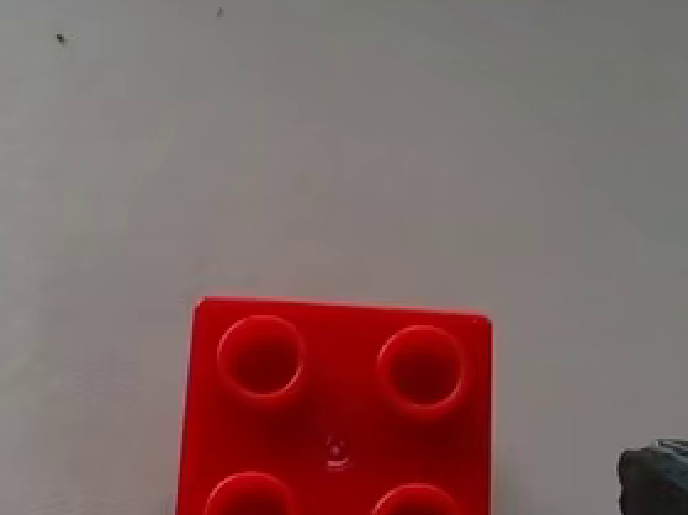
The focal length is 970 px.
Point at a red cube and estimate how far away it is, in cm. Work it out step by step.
Location: (334, 466)
Edge pixels: (184, 446), (489, 467)
Apparent span = √((489 − 184)² + (467 − 446)²) = 306 px
Physical span ≈ 3.2 cm
Distance from the camera = focal length × physical span / apparent span = 970 × 3.2 / 306 = 10.1 cm
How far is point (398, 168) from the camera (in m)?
0.136
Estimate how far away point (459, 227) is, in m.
0.133
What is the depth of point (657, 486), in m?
0.091
